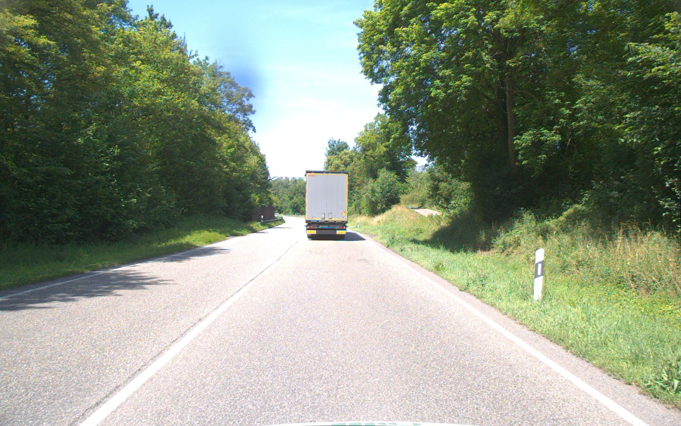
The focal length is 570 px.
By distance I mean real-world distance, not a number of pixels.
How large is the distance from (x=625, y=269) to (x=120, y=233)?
2291 centimetres

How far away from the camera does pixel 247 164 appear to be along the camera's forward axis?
67.0 m

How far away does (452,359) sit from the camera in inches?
243

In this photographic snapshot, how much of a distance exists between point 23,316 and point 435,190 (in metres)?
36.7

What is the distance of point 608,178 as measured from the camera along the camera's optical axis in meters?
18.0

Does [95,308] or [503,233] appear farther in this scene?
[503,233]

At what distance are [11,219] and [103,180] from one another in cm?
621

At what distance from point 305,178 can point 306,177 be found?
425 millimetres

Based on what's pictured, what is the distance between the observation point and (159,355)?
6.19m

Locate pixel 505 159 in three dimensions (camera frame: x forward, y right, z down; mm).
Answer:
(25339, 7038, -2115)

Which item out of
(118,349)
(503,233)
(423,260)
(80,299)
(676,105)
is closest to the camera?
(118,349)

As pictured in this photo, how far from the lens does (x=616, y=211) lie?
15.1m

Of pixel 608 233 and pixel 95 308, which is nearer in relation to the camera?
pixel 95 308

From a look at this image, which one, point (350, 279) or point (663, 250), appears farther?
point (350, 279)

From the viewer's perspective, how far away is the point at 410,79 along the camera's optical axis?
23.0 meters

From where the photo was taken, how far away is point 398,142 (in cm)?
2547

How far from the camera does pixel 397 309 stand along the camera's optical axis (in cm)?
937

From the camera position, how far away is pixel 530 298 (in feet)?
30.5

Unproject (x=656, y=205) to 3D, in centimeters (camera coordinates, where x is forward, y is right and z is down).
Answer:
(1325, 718, -8)

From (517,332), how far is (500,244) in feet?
43.4

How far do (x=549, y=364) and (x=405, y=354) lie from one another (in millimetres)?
1520

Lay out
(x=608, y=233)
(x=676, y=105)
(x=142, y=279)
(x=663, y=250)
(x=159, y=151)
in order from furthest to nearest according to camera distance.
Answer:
(x=159, y=151) → (x=608, y=233) → (x=142, y=279) → (x=676, y=105) → (x=663, y=250)

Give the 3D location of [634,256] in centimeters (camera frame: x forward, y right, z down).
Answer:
(1198, 604, 93)
